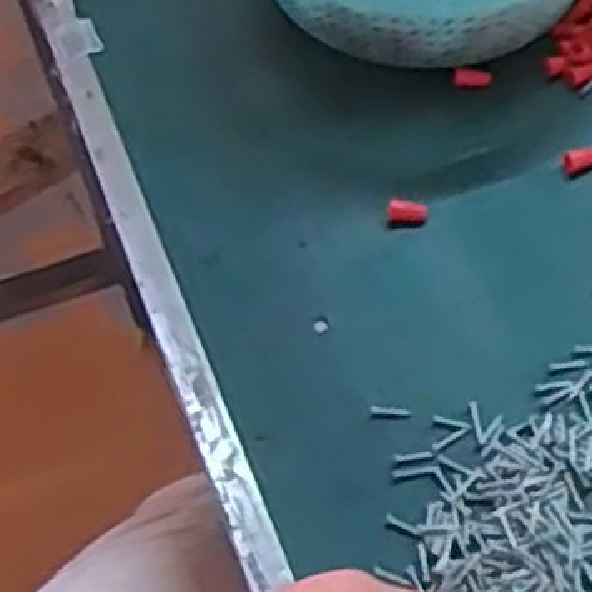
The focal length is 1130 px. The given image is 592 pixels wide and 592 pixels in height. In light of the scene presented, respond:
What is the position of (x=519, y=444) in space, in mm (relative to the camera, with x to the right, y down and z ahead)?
(112, 74, 565)

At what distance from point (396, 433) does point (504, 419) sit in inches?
2.17

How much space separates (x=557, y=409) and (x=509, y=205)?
131mm

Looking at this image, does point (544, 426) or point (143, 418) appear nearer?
point (544, 426)

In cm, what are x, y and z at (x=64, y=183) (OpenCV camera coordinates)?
(-29.2, -14.3, 143.7)

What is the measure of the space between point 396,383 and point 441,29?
203mm

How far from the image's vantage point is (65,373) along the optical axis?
1.492m

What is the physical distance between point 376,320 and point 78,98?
24.0 cm

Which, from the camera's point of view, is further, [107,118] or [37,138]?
[37,138]

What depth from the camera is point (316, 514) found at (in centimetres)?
56.5

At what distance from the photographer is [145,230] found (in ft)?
2.129

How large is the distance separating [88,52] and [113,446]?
0.828 meters

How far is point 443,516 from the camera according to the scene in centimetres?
55.1

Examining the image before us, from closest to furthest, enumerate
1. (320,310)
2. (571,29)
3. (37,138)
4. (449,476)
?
1. (449,476)
2. (320,310)
3. (571,29)
4. (37,138)

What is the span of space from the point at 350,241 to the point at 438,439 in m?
0.129

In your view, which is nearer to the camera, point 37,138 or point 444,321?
point 444,321

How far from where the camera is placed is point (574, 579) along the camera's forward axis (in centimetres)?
53.0

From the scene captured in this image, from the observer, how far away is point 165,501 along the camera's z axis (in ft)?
2.267

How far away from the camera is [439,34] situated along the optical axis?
63.4 cm

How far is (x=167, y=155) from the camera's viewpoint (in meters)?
0.660

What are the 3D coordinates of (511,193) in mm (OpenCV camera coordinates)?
(125, -59, 647)

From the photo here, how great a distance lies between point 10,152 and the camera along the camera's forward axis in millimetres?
1406

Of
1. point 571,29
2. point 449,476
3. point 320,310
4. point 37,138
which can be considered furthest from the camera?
point 37,138
